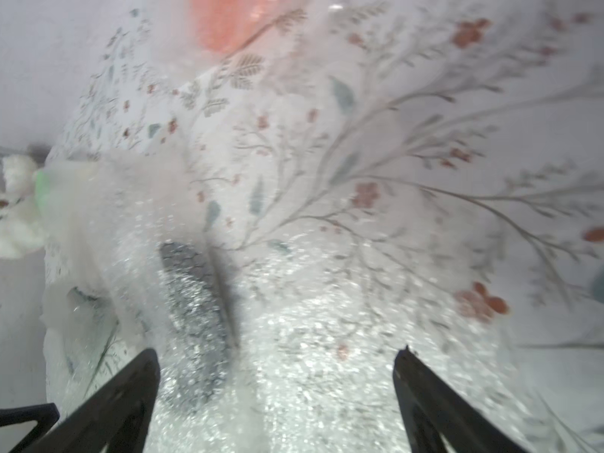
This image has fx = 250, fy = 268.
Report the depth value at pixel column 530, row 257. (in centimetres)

12.4cm from the camera.

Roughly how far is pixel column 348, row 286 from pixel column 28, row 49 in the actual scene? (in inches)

Somewhere around 26.4in.

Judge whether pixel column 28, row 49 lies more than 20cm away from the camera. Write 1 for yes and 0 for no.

1

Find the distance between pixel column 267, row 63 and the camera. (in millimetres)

Roughly 209mm.

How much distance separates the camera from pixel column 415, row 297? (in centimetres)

14.7cm.

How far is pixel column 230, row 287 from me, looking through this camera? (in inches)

It's 8.8in away.

